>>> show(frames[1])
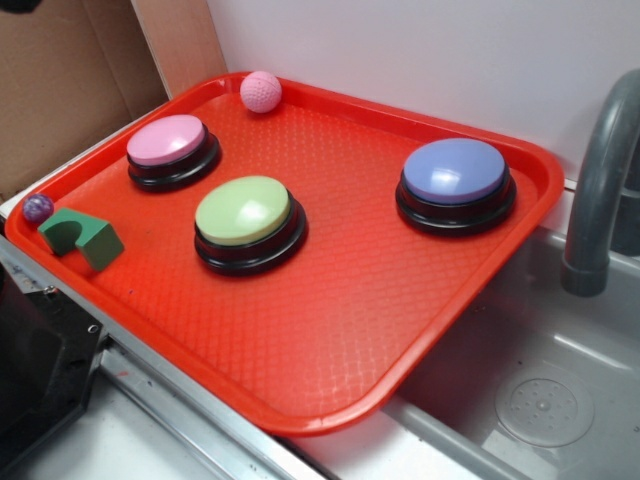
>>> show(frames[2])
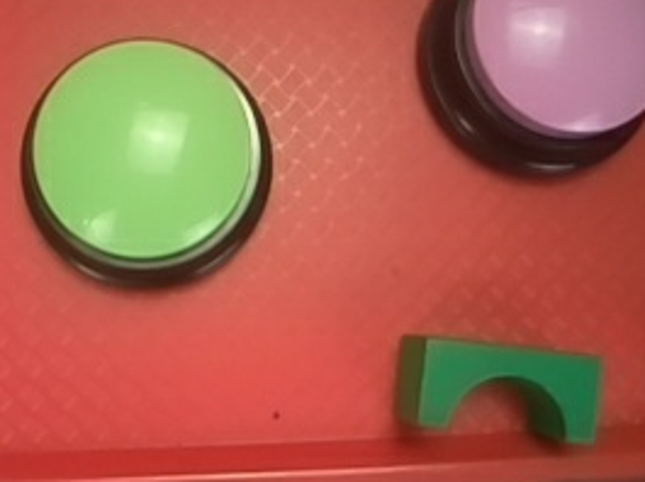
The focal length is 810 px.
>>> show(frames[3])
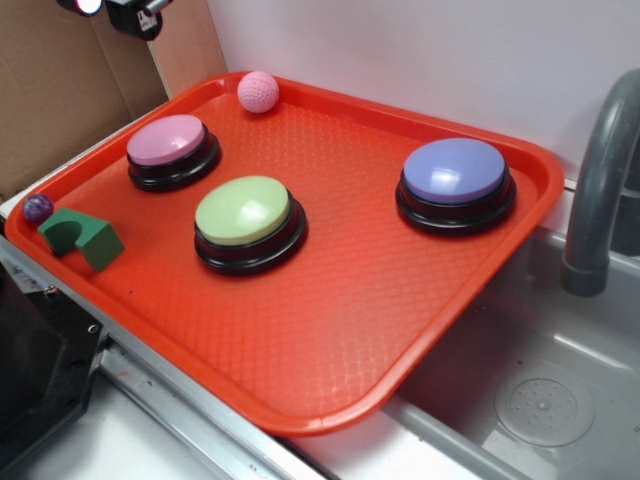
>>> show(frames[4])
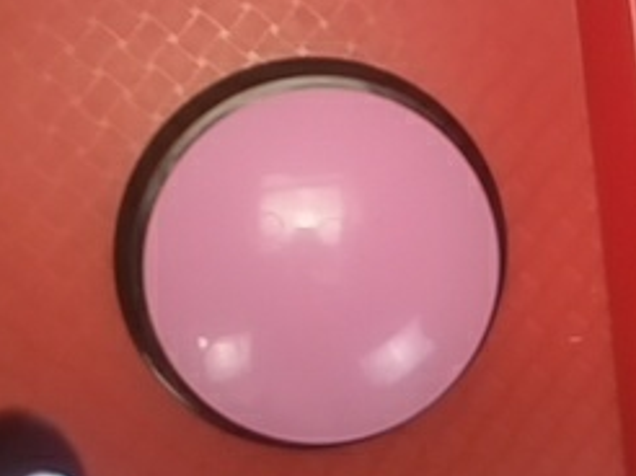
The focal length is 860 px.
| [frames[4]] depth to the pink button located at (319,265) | 17.2 centimetres |
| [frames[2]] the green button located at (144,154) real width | 8.3 centimetres |
